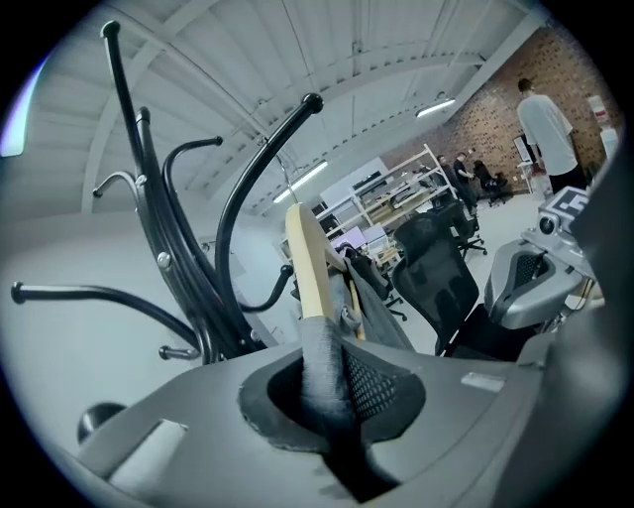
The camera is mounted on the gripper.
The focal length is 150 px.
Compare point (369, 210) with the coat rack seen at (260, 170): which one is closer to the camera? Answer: Out of point (369, 210) and the coat rack seen at (260, 170), closest to the camera is the coat rack seen at (260, 170).
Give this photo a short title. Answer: Coat rack in a workshop office
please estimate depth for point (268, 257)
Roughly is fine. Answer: Seen from the camera, point (268, 257) lies at a depth of 2.7 m.
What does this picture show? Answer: It shows a wide-angle gripper view of a black coat rack and a wooden hanger in a workspace with office chairs, shelves and people in the background.
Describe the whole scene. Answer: A fisheye view from a gripper shows a black coat rack with curved arms beside a pale wooden hanger. Behind it are black mesh office chairs, cluttered shelving and a few people near a brick wall. The room has a white ribbed ceiling with strip lights.
